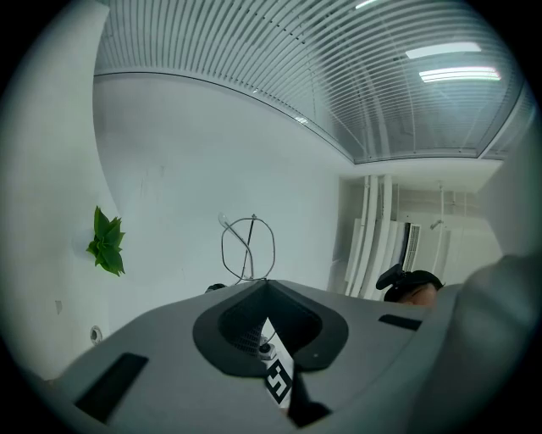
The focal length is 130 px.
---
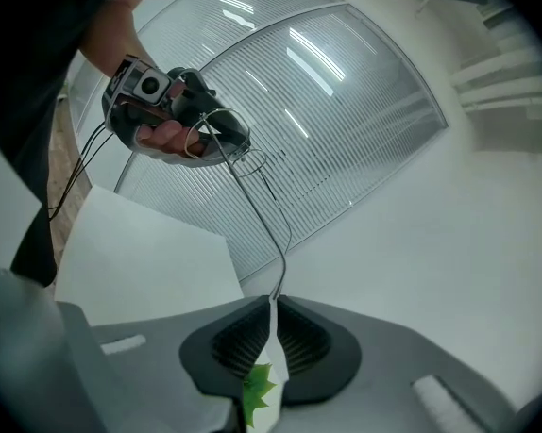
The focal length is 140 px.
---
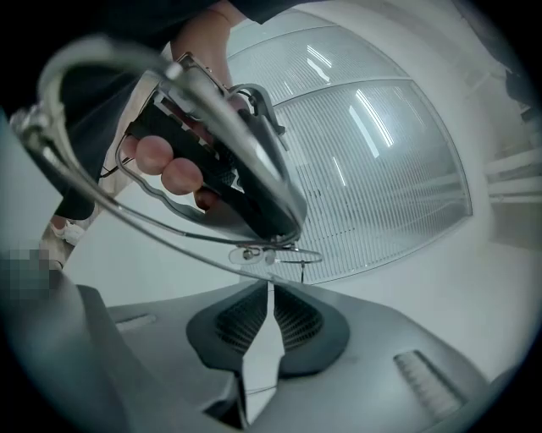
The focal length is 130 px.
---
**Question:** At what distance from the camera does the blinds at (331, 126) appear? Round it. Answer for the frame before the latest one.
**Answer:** 58 cm

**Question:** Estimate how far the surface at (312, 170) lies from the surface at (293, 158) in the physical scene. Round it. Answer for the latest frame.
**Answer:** 12 cm

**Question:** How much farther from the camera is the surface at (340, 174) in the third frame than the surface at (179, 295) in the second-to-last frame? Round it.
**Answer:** 26 cm

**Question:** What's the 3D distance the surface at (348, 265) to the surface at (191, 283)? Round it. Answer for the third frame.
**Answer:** 66 cm

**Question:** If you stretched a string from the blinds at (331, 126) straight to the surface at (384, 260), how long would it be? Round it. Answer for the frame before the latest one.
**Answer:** 65 cm

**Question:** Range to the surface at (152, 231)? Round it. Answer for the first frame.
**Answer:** 43 cm

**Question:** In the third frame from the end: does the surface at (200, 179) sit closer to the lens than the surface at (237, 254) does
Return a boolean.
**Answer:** true

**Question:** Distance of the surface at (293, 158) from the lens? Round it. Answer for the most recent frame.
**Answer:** 61 cm

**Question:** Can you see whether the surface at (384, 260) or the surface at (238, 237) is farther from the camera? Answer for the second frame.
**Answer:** the surface at (238, 237)

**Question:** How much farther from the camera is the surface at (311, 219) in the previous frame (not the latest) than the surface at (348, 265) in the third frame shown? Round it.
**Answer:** 15 cm

